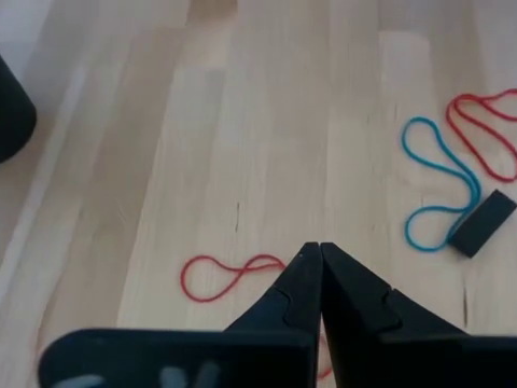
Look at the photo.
Tell me how wide the small black block is. Give it in m. No need to be exact. Number only.
0.02
